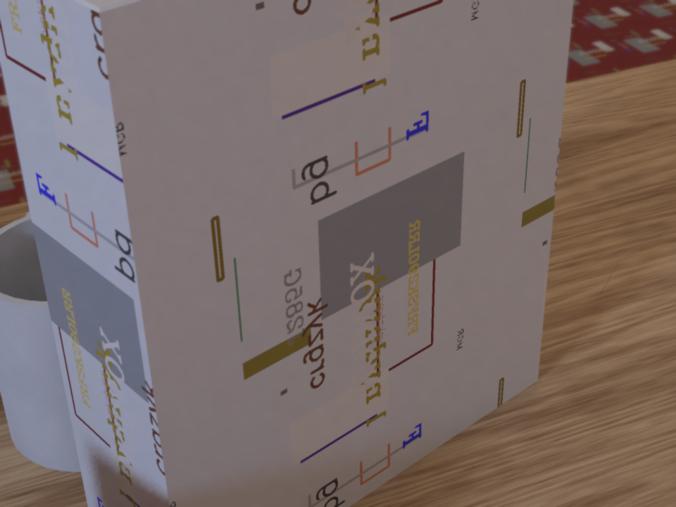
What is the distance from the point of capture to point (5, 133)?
7.748ft

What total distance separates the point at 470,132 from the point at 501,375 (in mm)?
118

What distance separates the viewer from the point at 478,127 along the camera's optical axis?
374 mm

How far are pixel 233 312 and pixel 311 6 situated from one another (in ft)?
0.30

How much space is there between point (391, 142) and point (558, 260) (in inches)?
8.74

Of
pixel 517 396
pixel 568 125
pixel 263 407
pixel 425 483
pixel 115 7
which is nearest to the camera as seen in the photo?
pixel 115 7

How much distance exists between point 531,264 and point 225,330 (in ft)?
0.48

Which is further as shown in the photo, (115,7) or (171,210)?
(171,210)

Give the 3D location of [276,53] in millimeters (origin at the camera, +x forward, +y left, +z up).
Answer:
(302, 16, 53)

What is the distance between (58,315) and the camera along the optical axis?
356 millimetres

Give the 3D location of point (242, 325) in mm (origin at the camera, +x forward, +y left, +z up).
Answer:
(335, 28, -21)

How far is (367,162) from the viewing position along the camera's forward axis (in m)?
0.34

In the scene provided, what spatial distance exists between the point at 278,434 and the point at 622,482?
138 millimetres

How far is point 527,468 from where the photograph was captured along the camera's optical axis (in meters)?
0.43

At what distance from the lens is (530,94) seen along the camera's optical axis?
386 mm

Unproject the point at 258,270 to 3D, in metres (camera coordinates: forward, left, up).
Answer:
(0.330, 0.023, -0.005)

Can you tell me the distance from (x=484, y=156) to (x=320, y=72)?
8.8 centimetres

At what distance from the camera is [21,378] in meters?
0.41

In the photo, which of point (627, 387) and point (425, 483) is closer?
point (425, 483)

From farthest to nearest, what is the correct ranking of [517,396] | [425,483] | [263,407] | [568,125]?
[568,125]
[517,396]
[425,483]
[263,407]

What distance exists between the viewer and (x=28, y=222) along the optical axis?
0.44m

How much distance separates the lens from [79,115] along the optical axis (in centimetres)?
28.9
